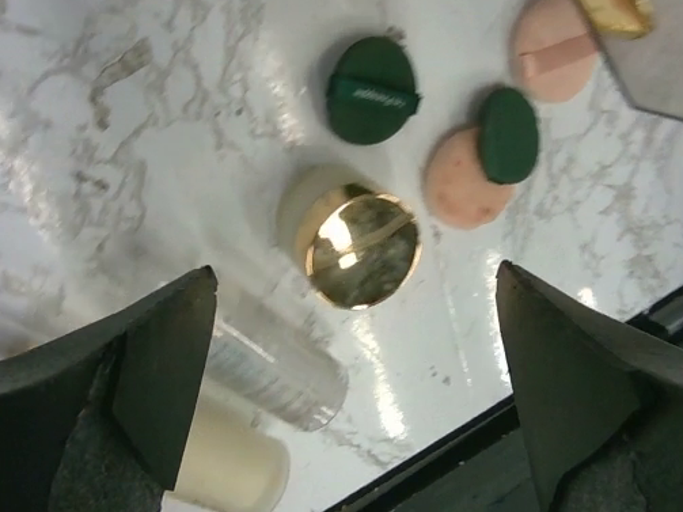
If a divider is placed between the round gold jar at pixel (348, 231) and the beige cylindrical bottle at pixel (234, 474), on which side of it in the image does the beige cylindrical bottle at pixel (234, 474) end up, left or right?
Answer: left
After mirroring the image horizontally, which of the two has the smaller x coordinate, the beige cylindrical bottle at pixel (234, 474) or the round gold jar?
Answer: the round gold jar
